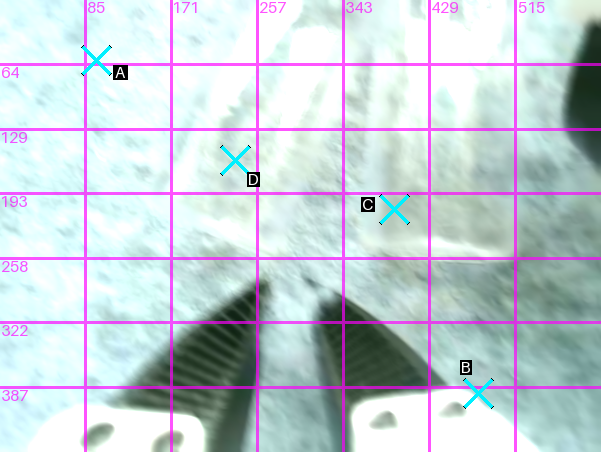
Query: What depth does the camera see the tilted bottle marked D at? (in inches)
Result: 5.6 inches
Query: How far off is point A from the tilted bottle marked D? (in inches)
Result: 2.5 inches
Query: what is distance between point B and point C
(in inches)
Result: 2.4 inches
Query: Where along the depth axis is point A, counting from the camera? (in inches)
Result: 6.0 inches
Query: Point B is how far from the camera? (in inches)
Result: 5.1 inches
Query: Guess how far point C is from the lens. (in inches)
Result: 5.4 inches
